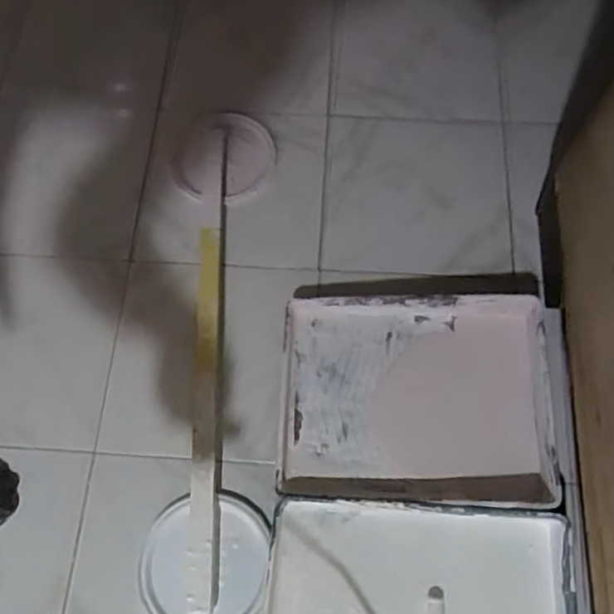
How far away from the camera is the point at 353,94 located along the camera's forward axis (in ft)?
3.703

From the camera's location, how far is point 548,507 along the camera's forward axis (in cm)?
75.7

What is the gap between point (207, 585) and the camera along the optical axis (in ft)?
2.528

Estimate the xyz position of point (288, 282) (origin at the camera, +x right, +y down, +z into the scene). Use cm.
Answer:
(-2.9, -3.8, 97.2)

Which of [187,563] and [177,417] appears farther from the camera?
[177,417]

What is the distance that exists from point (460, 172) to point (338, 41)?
1.177 feet

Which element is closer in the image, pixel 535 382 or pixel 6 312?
pixel 535 382

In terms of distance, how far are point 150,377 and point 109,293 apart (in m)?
0.165

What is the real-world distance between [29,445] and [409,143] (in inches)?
30.20

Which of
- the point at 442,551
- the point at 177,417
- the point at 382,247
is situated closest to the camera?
the point at 442,551

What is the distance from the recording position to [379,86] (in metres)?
1.134

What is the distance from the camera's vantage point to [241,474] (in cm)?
86.6

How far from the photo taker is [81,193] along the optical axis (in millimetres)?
1052

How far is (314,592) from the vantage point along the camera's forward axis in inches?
30.22

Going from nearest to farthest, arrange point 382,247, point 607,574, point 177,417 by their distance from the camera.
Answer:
point 607,574 → point 177,417 → point 382,247

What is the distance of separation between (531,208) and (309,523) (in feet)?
2.045

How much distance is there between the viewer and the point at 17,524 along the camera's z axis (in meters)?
0.849

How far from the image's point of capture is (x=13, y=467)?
0.874m

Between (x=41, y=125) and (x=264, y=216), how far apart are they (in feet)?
1.499

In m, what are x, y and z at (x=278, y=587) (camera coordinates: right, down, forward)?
(-0.035, 0.346, 0.766)

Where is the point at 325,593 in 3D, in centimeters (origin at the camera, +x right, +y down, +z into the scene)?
(2.3, 35.5, 76.6)

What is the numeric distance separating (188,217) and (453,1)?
0.628 meters
